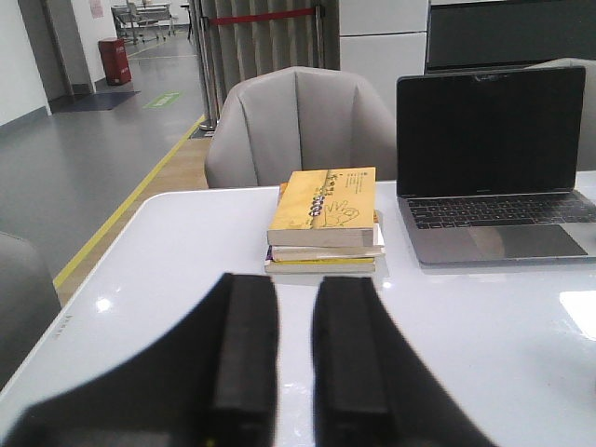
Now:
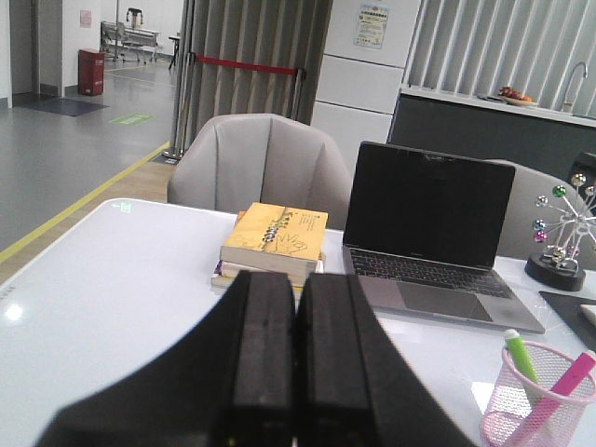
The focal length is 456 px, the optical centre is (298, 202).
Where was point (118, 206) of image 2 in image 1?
[158, 203]
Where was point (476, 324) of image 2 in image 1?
[568, 261]
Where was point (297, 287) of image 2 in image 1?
[357, 258]
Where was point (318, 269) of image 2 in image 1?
[375, 235]
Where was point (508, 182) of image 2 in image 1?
[579, 85]
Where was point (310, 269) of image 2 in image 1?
[366, 238]
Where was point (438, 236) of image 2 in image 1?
[504, 165]
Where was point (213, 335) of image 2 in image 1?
on the gripper
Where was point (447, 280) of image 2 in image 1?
[524, 214]
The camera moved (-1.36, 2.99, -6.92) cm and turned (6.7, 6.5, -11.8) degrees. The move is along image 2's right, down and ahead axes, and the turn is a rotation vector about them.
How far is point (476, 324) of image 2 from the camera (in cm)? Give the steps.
Match in image 1: (568, 261)
Lens distortion: small
With the camera's turn undone = (568, 261) rotated by (-6.7, -6.5, 11.8) degrees = (487, 359)
Disparity in y = 359 - 324 = 35 px
Pixels from centre = 359 - 202 = 157 px
Depth = (focal length * move down - pixels from centre * move ahead) / disparity = (456 * 2.99 - 157 * (-6.92)) / 35 = (1363.44 - (-1086.44)) / 35 = 2449.88 / 35 = 70.0 cm
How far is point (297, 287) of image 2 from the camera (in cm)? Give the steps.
Match in image 1: (357, 258)
Lens distortion: small
With the camera's turn undone = (357, 258) rotated by (-6.7, -6.5, 11.8) degrees = (288, 318)
Disparity in y = 318 - 287 = 31 px
Pixels from centre = 318 - 202 = 116 px
Depth = (focal length * move down - pixels from centre * move ahead) / disparity = (456 * 2.99 - 116 * (-6.92)) / 31 = (1363.44 - (-802.72)) / 31 = 2166.16 / 31 = 69.9 cm
